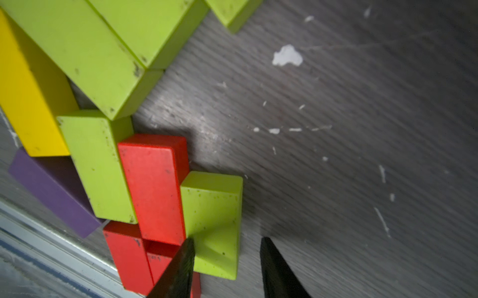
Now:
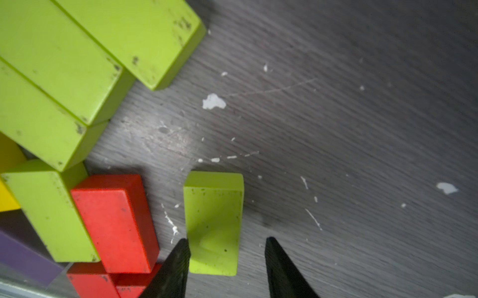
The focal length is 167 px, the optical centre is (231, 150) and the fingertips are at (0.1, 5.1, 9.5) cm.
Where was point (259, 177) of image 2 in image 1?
[324, 159]
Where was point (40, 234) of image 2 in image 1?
[85, 186]
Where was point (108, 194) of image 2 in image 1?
[154, 152]
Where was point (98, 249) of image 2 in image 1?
[137, 211]
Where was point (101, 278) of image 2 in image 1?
[134, 241]
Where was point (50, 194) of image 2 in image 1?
[98, 143]
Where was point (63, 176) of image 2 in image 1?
[112, 126]
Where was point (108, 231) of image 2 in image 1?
[149, 194]
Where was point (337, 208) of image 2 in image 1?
[420, 213]
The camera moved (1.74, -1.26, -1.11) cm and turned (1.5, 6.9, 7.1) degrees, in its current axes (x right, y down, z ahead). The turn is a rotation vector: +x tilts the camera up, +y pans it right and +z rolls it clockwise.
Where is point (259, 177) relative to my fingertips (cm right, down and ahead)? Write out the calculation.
Same point in image 1: (324, 159)
Lens distortion: small
With the camera's turn undone = (324, 159) rotated by (-1.5, -6.9, -7.1) degrees = (300, 153)
Disparity in x = 300 − 259 = 41 px
Pixels from centre = 300 − 231 = 69 px
Depth = (focal length × move right − pixels from centre × move ahead) / disparity = (167 × 1.74 − 69 × (-1.11)) / 41 = (290.58 − (-76.59)) / 41 = 367.17 / 41 = 9.0 cm
Right of the camera = (x − centre x) × depth / focal length = (259 − 231) × 9.0 / 167 = 1.5 cm
Down from the camera = (y − centre y) × depth / focal length = (177 − 150) × 9.0 / 167 = 1.5 cm
From the fingertips = (right, down, depth) − fingertips = (1.5, 1.5, 9.0) − (0.1, 5.1, 9.5) = (1.4, -3.6, -0.5) cm
Between the fingers? no
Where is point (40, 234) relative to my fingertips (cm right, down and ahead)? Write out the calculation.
Same point in image 1: (85, 186)
Lens distortion: small, but non-square pixels can throw off triangulation
Depth by eye ≈ 9.2 cm
Right of the camera ≈ -10.5 cm
Down from the camera ≈ 4.4 cm
From the fingertips = (right, down, depth) − fingertips = (-10.5, 4.4, 9.2) − (0.1, 5.1, 9.5) = (-10.6, -0.7, -0.3) cm
Between the fingers? no
